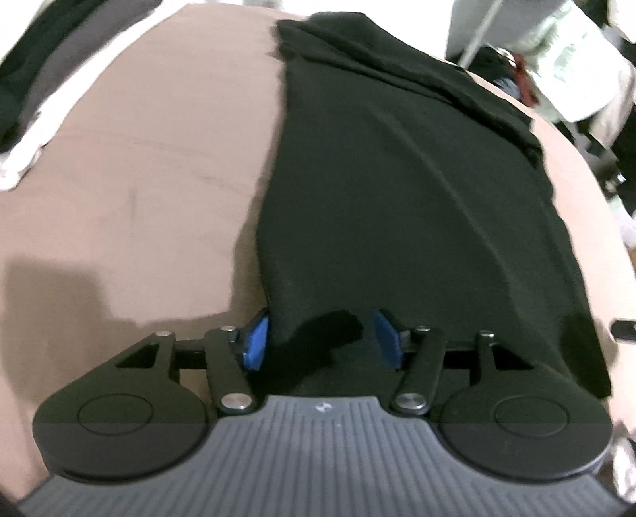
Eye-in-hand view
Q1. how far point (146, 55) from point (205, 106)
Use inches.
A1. The distance is about 7.7 inches.

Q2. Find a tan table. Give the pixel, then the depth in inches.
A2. (139, 159), 8.5 inches

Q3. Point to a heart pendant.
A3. I can't see the heart pendant here.

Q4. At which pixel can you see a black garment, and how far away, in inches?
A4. (398, 179), 9.5 inches

